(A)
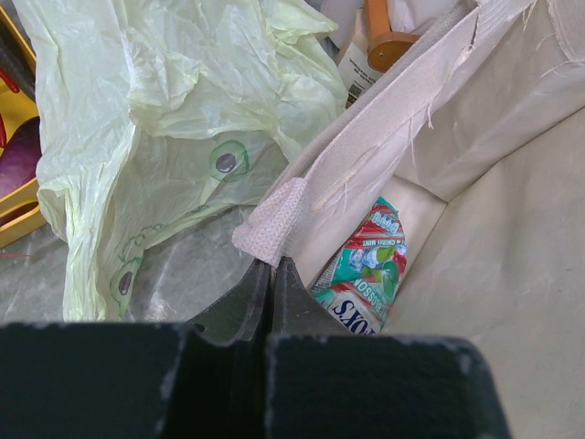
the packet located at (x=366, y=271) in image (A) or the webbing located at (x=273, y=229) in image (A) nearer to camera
webbing
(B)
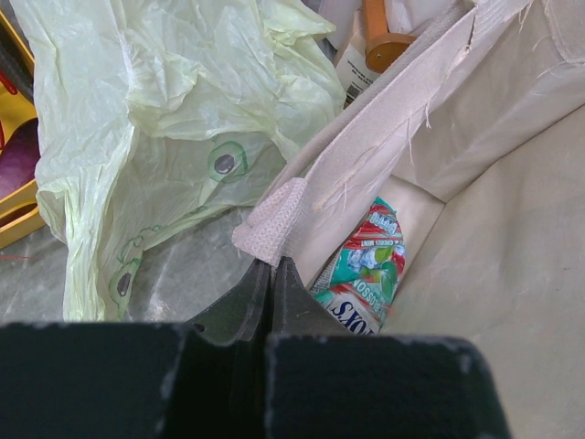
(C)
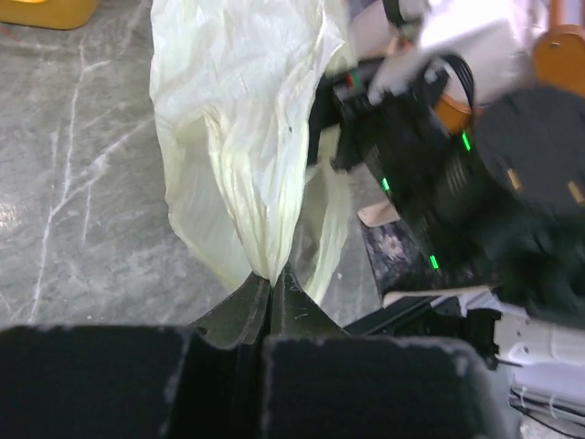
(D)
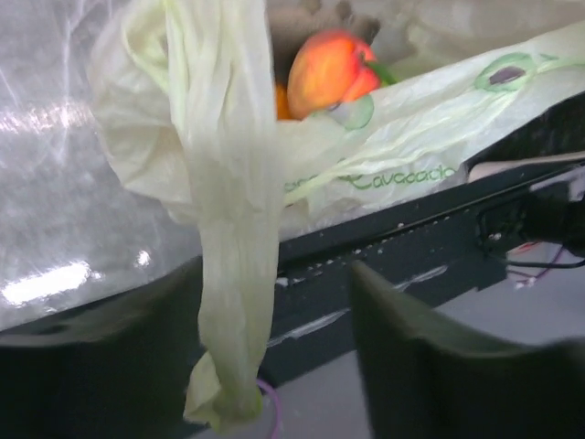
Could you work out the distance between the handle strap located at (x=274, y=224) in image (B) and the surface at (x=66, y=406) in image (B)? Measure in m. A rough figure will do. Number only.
0.11
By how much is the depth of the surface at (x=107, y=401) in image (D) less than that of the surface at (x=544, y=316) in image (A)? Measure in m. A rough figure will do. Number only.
0.20
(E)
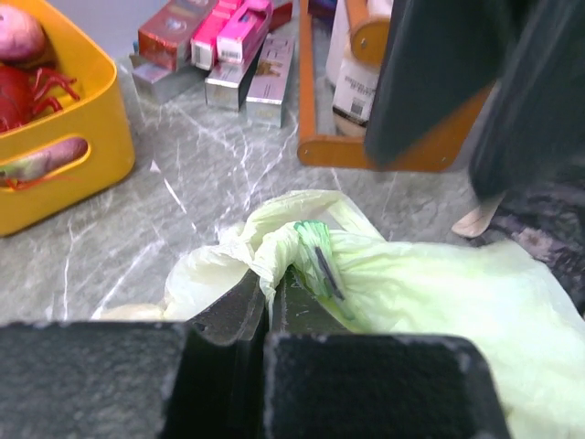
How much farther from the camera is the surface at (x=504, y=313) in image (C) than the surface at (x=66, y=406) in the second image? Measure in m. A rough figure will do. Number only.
0.50
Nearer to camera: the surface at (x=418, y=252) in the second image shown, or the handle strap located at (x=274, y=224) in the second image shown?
handle strap located at (x=274, y=224) in the second image shown
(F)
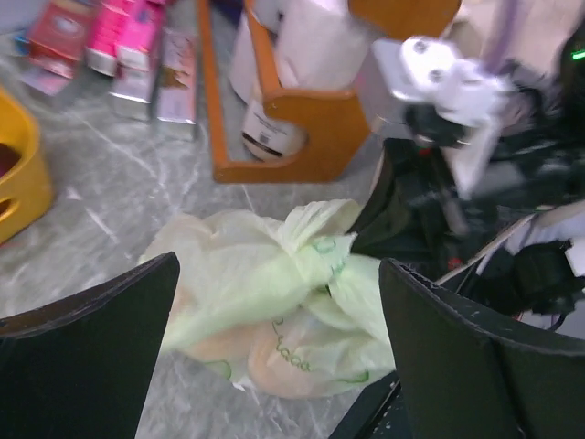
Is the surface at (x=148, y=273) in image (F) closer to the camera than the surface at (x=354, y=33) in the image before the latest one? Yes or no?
yes
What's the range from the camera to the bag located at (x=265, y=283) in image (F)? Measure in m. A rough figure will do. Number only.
0.25
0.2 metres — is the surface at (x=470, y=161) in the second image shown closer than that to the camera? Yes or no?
no
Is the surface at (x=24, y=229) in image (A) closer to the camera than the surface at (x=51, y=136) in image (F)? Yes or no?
yes
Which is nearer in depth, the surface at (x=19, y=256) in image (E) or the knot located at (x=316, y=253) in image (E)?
knot located at (x=316, y=253) in image (E)
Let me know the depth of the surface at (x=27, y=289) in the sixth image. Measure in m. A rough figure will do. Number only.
0.38
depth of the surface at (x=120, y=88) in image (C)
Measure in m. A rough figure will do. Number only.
0.37
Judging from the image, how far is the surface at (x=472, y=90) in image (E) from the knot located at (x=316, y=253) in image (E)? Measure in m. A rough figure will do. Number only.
0.09
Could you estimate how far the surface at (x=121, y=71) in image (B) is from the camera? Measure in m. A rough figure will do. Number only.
0.24
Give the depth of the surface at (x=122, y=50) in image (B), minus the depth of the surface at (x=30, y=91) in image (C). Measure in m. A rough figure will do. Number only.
-0.08
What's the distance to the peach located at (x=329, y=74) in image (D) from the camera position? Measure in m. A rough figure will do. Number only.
0.26
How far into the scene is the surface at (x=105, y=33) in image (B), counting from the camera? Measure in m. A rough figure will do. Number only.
0.25
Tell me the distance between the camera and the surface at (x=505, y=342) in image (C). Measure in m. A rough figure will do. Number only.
0.51
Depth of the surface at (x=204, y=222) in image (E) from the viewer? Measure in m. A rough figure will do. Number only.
0.38
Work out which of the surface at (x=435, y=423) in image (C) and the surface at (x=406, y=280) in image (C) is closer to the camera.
surface at (x=435, y=423) in image (C)
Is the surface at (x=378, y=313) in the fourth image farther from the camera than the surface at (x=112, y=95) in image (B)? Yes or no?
no
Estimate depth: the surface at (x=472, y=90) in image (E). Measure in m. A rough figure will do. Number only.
0.14
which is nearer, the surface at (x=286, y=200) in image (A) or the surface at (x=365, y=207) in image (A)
surface at (x=286, y=200) in image (A)
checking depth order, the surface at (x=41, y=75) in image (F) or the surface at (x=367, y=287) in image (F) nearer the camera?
surface at (x=367, y=287) in image (F)
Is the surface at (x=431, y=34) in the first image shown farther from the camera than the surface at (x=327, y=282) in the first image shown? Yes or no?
no
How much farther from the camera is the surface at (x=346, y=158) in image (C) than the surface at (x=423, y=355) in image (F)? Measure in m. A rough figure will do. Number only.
0.16
